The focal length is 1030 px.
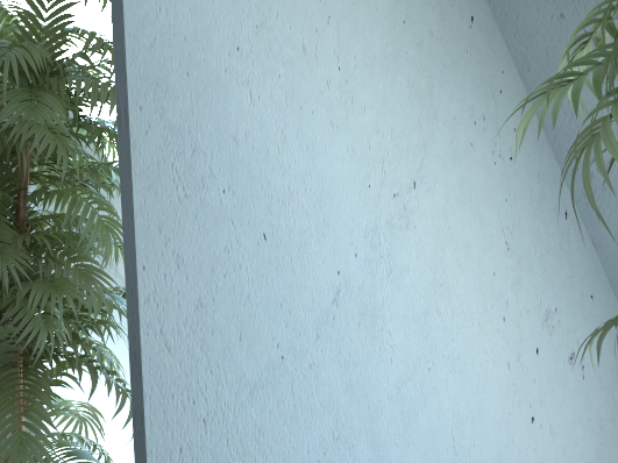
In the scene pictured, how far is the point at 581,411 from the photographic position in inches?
107

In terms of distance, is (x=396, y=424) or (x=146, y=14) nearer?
(x=146, y=14)

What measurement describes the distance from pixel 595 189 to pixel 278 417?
3.84 feet

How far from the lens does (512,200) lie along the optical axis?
249cm

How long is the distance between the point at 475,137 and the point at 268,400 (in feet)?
2.79

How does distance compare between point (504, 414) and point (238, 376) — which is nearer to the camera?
point (238, 376)

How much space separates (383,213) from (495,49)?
0.59m

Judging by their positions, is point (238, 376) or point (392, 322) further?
point (392, 322)

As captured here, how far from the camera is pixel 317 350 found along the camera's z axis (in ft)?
6.47

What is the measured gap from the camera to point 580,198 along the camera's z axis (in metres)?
2.69

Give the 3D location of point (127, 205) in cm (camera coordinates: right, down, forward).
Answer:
(-29, -4, 167)

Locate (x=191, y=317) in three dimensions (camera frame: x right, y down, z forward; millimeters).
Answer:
(-197, 142, 1747)

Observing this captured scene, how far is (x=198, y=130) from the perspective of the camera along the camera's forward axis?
176 cm

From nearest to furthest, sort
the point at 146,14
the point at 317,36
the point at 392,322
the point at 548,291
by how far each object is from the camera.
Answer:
the point at 146,14
the point at 317,36
the point at 392,322
the point at 548,291

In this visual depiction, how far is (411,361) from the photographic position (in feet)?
7.18

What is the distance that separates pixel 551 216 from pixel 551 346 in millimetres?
326

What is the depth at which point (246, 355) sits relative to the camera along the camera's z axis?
184 cm

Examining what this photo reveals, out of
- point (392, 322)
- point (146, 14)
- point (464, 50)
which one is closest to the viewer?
point (146, 14)

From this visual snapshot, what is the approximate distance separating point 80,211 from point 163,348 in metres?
0.27

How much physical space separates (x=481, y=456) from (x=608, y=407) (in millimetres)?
623

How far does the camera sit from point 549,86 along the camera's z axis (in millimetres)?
1404

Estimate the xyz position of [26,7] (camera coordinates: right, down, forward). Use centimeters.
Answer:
(-42, -33, 153)

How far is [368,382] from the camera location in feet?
6.84
